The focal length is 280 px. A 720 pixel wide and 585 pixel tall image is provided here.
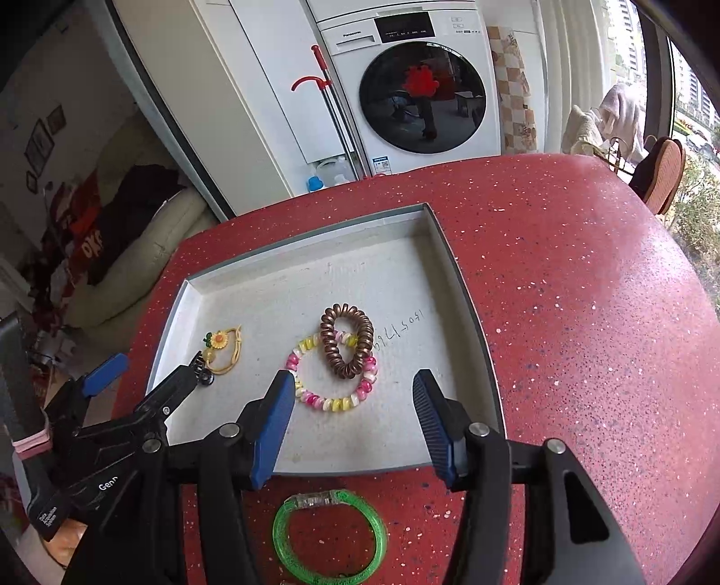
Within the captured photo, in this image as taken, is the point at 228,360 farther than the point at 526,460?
Yes

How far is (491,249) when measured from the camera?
22.9 cm

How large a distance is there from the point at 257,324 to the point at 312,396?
0.105 metres

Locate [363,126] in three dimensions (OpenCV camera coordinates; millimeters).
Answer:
(45, -717, 927)

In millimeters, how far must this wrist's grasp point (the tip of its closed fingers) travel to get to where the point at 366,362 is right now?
61

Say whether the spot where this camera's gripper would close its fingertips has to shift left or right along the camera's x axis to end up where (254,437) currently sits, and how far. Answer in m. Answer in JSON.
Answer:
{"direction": "left", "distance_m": 0.030}

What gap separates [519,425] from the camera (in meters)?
0.143

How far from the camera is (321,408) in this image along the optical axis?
0.620 feet

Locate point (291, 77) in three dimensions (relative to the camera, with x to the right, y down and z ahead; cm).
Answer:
(-23.6, -89.4, 78.2)

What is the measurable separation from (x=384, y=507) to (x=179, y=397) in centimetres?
14.5

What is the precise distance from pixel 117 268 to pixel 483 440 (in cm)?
120.1

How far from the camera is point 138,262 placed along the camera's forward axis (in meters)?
0.732

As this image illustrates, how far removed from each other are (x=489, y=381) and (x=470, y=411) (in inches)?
1.14

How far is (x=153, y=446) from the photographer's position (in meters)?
0.062

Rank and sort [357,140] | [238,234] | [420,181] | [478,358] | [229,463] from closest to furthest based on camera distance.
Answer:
[229,463] < [478,358] < [420,181] < [238,234] < [357,140]

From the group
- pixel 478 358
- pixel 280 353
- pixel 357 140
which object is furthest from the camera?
pixel 357 140

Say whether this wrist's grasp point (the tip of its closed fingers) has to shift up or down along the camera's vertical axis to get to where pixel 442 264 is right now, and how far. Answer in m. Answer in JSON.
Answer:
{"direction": "up", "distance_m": 0.073}

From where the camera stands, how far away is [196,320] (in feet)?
0.972

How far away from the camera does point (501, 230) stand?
23.9 cm

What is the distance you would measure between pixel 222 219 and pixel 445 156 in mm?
984

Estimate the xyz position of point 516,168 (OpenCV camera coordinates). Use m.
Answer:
(0.220, -0.187, 0.290)

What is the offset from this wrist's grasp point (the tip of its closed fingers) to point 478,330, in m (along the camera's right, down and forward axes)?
(0.075, -0.023, 0.026)

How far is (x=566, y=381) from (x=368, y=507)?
0.155 meters

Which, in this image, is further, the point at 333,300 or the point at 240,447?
the point at 333,300

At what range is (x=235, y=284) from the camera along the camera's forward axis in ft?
1.005

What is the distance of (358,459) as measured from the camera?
0.161m

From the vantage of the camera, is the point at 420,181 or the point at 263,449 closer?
the point at 263,449
